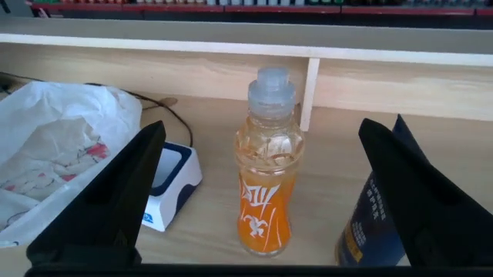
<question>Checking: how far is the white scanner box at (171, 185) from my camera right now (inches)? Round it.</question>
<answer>13</answer>
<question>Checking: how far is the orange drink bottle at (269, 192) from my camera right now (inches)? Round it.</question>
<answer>10</answer>
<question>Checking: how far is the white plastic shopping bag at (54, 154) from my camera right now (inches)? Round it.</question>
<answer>19</answer>
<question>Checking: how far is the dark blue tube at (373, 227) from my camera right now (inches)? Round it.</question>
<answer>9</answer>
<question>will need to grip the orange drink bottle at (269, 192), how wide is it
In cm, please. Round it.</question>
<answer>6</answer>
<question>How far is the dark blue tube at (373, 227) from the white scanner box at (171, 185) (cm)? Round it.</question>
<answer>24</answer>
